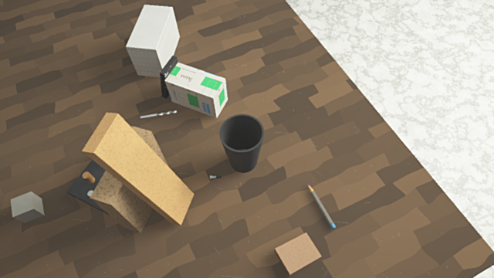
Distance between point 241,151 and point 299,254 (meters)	0.181
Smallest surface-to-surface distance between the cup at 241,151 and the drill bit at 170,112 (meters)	0.142
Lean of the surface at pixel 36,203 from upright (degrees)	1
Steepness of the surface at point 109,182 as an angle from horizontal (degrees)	0
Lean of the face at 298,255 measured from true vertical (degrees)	74
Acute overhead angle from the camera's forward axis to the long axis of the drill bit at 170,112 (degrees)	81
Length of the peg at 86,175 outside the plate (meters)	0.022
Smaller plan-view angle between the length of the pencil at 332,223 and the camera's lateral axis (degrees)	65
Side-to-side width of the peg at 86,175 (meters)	0.012
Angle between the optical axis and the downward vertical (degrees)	30
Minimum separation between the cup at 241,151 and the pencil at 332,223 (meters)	0.094
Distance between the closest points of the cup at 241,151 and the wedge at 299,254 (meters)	0.137
